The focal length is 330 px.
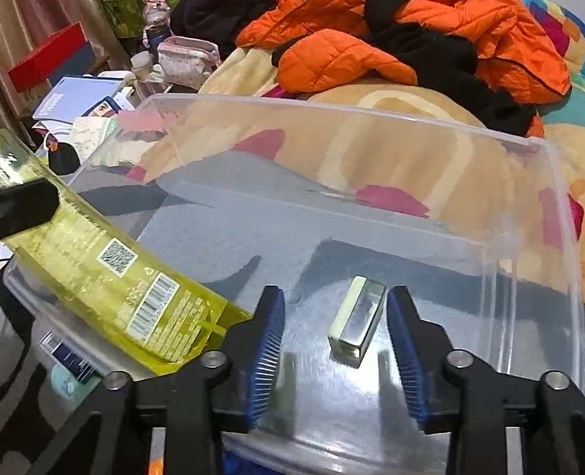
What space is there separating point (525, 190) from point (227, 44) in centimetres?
88.2

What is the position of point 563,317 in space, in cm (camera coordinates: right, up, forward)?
(9.3, -3.1, 8.5)

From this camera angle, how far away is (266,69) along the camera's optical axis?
60.4cm

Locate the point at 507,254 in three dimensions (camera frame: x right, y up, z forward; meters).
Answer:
(0.123, -0.012, 0.163)

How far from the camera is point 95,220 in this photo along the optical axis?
0.135 meters

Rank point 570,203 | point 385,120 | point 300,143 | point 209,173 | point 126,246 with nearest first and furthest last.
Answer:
point 126,246 → point 385,120 → point 300,143 → point 209,173 → point 570,203

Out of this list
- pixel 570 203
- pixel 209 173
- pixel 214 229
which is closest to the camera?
pixel 214 229

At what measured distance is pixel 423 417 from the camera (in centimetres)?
6.3

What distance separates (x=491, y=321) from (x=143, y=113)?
0.252m

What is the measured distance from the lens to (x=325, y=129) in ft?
0.570

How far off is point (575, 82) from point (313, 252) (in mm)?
716

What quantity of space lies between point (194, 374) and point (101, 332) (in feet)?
0.242

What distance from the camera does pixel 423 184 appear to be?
6.87 inches

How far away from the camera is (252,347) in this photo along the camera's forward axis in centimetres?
8.6

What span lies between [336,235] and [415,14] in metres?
0.475

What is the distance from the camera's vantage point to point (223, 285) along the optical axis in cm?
19.4

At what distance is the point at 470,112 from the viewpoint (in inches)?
15.93

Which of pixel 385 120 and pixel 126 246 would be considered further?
pixel 385 120

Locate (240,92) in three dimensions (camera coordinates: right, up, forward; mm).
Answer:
(-103, 270, 578)

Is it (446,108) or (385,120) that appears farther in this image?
(446,108)

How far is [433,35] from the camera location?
371mm

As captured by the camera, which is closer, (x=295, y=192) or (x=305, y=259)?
(x=305, y=259)

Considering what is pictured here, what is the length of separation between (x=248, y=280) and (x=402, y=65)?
0.359m
